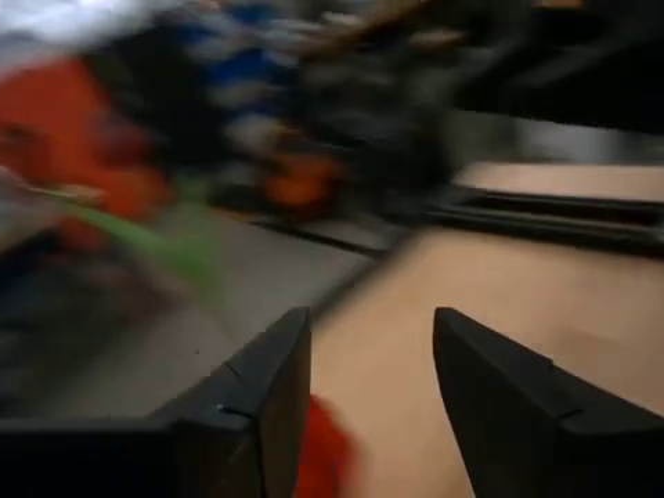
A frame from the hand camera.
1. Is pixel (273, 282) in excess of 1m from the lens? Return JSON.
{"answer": true}
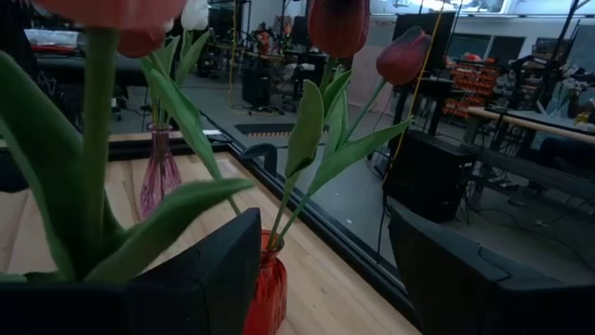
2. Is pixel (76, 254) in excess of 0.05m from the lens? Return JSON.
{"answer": true}
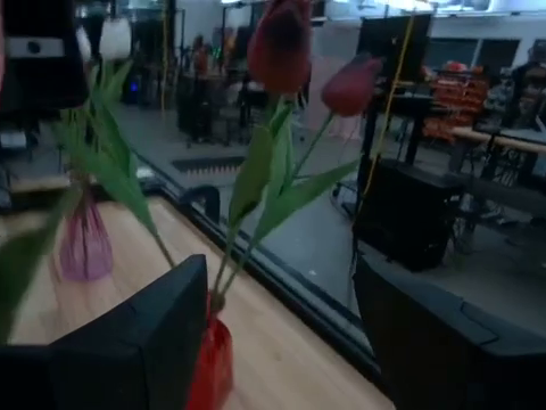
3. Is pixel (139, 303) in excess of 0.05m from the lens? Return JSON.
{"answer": true}
